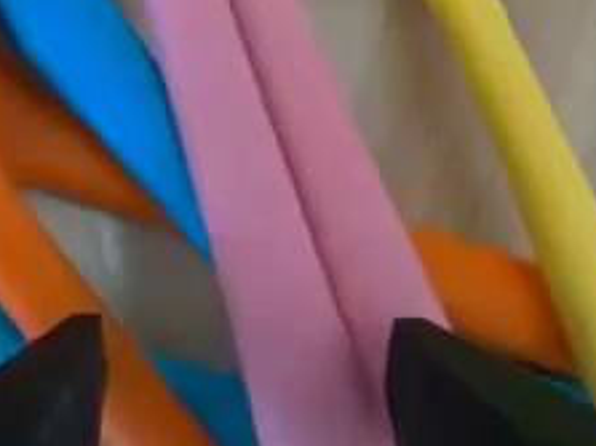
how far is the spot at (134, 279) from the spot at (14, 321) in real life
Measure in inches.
0.8

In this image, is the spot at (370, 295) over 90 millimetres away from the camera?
yes

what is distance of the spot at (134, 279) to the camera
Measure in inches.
4.8

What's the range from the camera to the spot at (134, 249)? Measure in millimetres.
123

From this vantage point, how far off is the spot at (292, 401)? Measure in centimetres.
11.5

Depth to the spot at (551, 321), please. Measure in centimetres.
14.9

